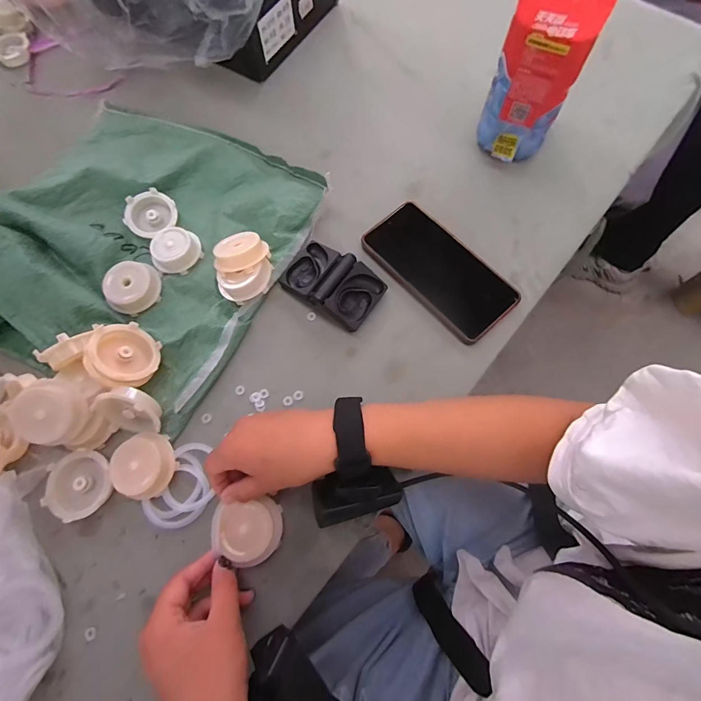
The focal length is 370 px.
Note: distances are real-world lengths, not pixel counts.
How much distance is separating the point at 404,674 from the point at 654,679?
27.5cm

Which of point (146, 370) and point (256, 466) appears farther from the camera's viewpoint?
point (146, 370)

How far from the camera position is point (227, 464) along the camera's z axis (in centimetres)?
28.5

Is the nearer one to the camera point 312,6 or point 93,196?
point 93,196

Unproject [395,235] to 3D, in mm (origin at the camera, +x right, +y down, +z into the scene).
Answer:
(50, -127, 404)

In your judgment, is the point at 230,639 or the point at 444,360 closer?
the point at 230,639

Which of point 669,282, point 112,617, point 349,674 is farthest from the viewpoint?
point 669,282

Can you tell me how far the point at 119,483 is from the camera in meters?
0.330

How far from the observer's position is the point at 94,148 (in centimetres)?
43.5

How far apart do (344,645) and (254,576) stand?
164 mm

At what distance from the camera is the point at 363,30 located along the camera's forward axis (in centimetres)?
51.1

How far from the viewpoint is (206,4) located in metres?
0.407

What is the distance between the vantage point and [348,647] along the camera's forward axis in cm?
39.5

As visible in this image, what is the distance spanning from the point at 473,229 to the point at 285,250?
20.8 cm

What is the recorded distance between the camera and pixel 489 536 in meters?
0.384

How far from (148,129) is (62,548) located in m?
0.474

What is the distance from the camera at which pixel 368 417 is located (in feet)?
0.947

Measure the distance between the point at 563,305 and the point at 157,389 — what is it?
113.4cm

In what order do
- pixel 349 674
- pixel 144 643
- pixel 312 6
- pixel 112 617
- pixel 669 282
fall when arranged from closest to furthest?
pixel 144 643
pixel 112 617
pixel 349 674
pixel 312 6
pixel 669 282

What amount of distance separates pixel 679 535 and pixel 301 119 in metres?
0.541

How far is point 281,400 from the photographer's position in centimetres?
36.4

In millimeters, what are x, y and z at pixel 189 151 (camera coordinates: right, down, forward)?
(-192, -238, 438)

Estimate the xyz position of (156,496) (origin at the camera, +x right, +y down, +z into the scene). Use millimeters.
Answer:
(-180, 135, 339)
